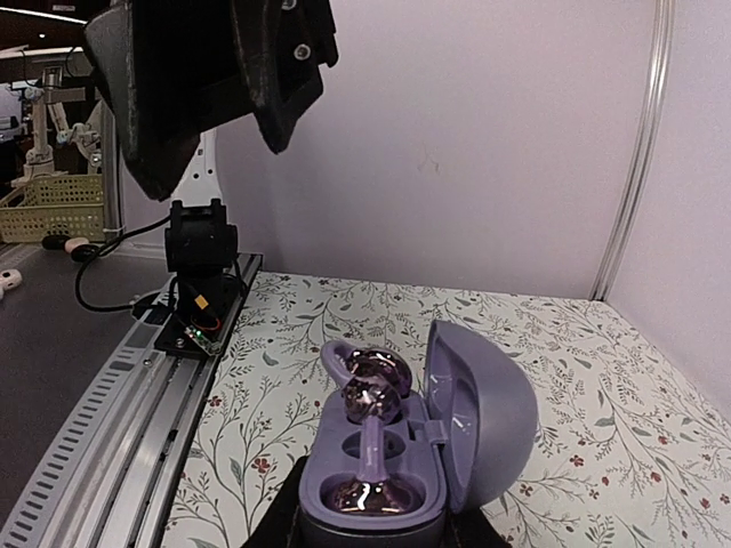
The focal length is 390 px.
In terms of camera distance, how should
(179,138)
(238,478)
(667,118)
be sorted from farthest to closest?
(667,118) → (238,478) → (179,138)

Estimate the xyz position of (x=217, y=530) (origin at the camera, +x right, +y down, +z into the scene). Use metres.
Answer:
(-0.111, 0.192, 0.231)

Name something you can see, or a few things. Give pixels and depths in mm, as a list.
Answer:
- charging case [484, 417]: 55 mm
- earbuds [368, 397]: 86 mm

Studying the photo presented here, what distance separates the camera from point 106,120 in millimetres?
545

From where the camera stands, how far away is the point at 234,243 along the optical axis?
0.446 meters

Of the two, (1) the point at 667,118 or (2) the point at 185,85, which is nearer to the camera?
(2) the point at 185,85

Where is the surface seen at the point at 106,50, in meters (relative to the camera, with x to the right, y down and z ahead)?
(-0.079, -0.067, 0.086)

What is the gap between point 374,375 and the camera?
3.63 inches

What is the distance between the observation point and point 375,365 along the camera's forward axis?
95 mm

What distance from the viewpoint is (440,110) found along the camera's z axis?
0.617m

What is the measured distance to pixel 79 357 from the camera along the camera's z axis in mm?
360

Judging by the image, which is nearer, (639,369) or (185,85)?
(185,85)

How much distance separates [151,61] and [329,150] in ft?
1.817

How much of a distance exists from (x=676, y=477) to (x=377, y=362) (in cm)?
45.1

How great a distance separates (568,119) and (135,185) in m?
0.820

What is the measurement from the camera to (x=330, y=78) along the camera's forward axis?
584mm

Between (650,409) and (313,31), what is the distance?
22.29 inches

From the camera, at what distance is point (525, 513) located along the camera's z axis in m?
0.275
